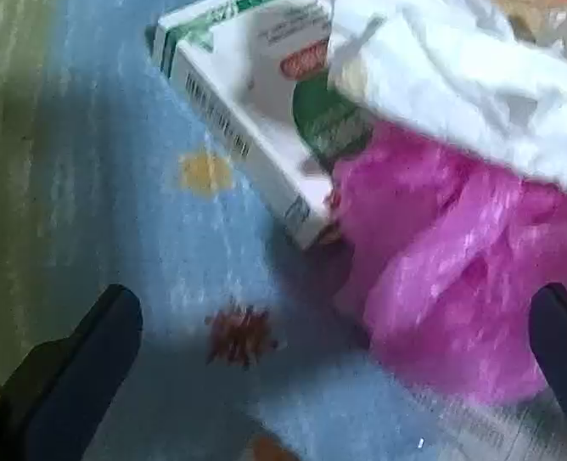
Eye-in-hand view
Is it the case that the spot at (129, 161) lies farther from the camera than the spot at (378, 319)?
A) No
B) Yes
B
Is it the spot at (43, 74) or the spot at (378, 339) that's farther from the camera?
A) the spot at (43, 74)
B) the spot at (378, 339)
A
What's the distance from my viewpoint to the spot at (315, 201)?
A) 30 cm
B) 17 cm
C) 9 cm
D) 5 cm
B
